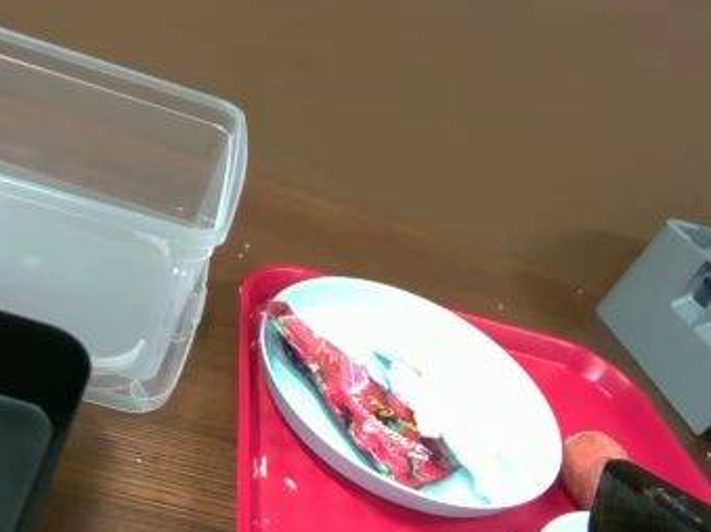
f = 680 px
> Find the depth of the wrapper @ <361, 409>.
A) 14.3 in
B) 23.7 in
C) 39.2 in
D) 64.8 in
A
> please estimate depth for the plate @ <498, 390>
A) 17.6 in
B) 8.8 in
A
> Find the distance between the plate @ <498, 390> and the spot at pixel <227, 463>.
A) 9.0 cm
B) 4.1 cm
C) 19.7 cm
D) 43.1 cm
C
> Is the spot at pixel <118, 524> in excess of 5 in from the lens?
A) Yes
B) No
A
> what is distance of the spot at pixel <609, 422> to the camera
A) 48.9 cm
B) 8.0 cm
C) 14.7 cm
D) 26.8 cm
A
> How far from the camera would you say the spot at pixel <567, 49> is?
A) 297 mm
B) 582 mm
B
